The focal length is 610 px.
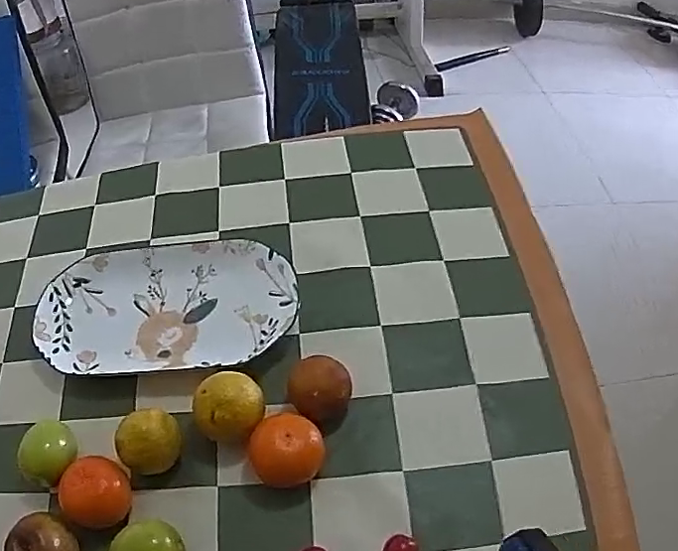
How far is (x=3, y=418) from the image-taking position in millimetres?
527

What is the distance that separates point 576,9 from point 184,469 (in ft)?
8.811

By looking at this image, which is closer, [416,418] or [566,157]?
[416,418]

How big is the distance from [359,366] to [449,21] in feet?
7.467

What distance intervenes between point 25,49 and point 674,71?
2444 millimetres

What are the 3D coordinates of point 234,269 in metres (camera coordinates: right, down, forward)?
(-0.106, -0.007, 0.621)

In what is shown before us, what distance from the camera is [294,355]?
569mm

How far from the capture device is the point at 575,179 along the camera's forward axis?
1798mm

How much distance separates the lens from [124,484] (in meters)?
0.450

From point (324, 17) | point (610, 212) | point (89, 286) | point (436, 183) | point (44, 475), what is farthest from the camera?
point (324, 17)

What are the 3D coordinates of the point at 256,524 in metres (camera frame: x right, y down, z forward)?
(-0.064, 0.202, 0.466)

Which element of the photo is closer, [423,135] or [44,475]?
[44,475]

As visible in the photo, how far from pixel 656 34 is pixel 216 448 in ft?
9.357

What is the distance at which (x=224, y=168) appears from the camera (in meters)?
0.742

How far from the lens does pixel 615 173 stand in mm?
1820

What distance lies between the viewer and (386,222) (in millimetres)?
676

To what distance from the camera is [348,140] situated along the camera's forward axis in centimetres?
76.9

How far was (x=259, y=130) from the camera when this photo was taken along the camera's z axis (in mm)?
1271

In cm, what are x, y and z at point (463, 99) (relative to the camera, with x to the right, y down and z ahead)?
(44.2, -61.4, 205.2)

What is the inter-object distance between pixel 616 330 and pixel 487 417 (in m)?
1.087

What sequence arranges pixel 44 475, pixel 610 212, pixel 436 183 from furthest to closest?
pixel 610 212 > pixel 436 183 > pixel 44 475

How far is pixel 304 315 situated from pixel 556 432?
26.6 centimetres

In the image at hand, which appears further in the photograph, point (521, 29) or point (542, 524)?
point (521, 29)
